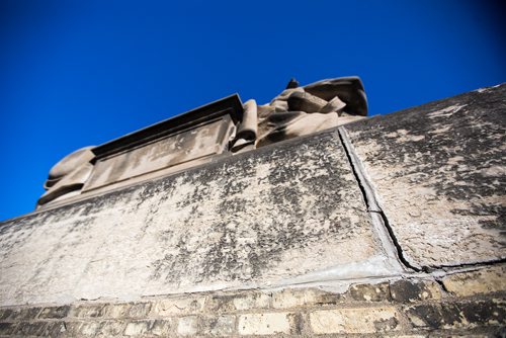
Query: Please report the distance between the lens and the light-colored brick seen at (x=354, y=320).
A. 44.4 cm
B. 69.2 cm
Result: B. 69.2 cm
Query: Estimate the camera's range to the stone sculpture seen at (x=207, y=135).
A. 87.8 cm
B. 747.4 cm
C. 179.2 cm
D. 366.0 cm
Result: C. 179.2 cm
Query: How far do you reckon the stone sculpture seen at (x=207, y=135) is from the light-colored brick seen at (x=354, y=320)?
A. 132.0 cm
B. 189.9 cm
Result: A. 132.0 cm
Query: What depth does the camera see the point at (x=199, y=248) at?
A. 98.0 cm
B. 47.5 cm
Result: A. 98.0 cm
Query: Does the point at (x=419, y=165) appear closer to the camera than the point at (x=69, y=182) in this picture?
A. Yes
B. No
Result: A. Yes
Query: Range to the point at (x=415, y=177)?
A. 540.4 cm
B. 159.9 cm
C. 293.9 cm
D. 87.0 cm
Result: D. 87.0 cm
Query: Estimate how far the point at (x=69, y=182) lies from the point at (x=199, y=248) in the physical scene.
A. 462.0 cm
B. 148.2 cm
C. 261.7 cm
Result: B. 148.2 cm
